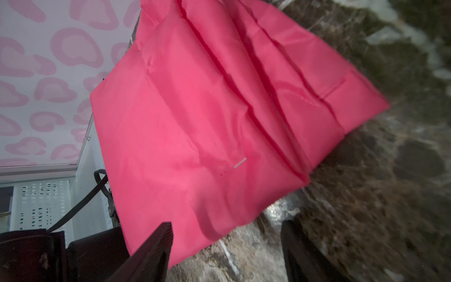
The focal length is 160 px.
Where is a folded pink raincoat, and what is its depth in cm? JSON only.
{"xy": [207, 110], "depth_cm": 10.5}
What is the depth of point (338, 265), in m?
0.09
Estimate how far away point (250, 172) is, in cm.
8.7
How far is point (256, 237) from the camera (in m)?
0.12
